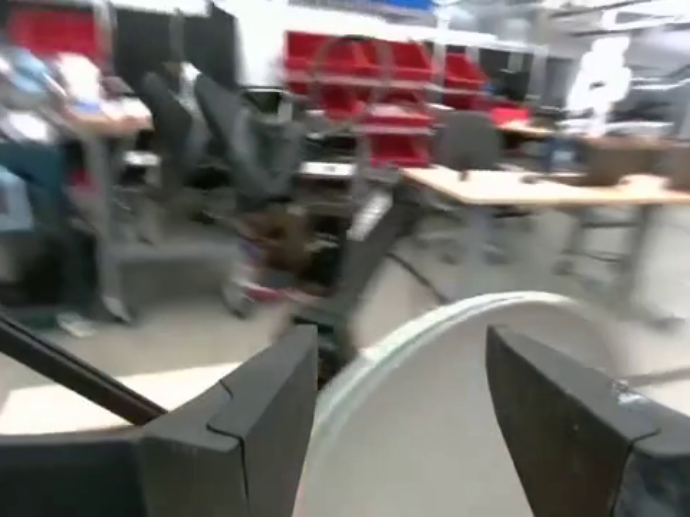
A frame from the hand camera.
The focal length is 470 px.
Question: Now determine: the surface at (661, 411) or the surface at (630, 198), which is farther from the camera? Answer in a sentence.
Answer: The surface at (630, 198) sits farther back.

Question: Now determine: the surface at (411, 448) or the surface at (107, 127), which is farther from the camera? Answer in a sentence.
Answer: The surface at (107, 127) sits farther back.

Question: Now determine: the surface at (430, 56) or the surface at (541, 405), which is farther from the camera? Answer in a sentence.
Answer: The surface at (430, 56) sits farther back.

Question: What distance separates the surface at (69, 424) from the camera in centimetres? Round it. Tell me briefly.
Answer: 53 cm.

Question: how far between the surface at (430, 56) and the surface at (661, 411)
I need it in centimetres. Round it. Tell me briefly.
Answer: Around 365 cm.

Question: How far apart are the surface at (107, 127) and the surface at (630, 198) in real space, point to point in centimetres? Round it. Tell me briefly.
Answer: About 236 cm.

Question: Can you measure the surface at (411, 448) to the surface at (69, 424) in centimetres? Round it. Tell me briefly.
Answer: Roughly 46 cm in a straight line.

